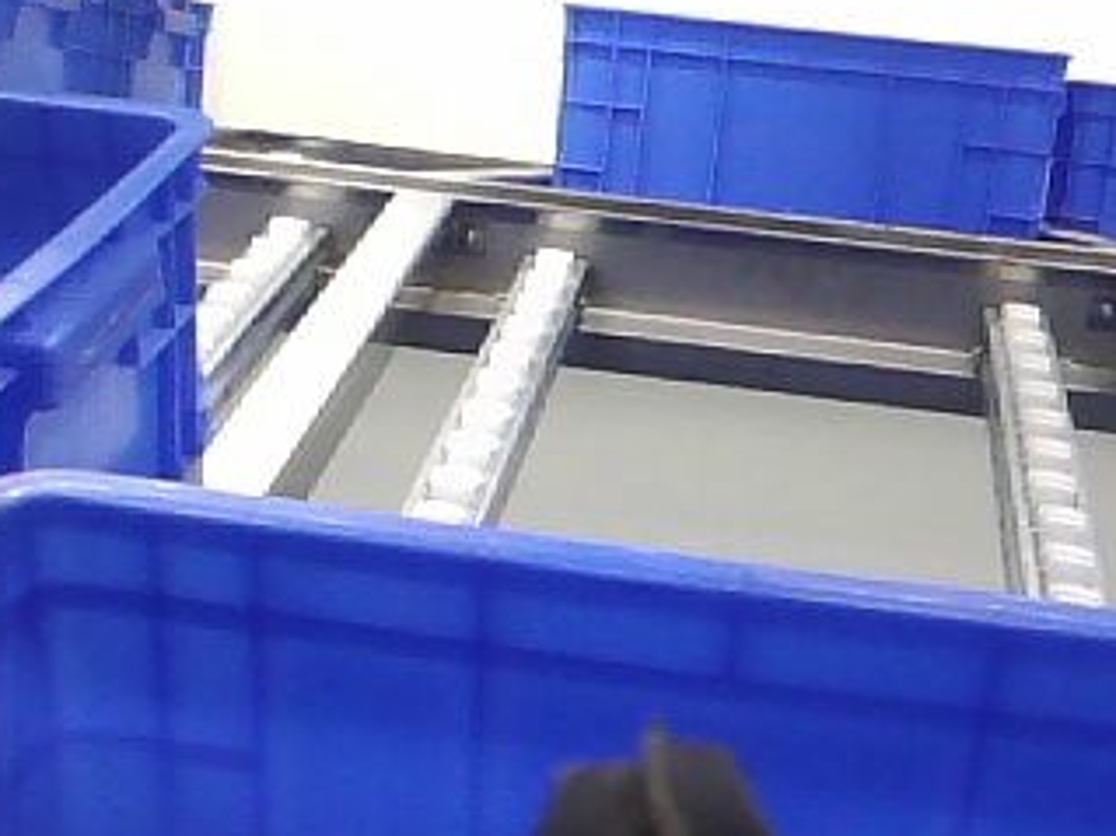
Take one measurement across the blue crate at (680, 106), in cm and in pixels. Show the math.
Physical size ≈ 42.0 cm
Edges: (563, 97), (1050, 147)
Size in pixels = √((1050 − 563)² + (147 − 97)²) = 490 px
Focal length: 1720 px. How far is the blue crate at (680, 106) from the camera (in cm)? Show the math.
Distance = focal length × physical size ÷ size in pixels = 1720 × 42.0 ÷ 490 = 147.4 cm
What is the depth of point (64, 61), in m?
1.699
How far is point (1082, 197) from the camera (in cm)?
179.7
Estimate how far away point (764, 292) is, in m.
1.140
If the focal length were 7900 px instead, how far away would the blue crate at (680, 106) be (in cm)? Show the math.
Distance = focal length × physical size ÷ size in pixels = 7900 × 42.0 ÷ 490 = 677.1 cm
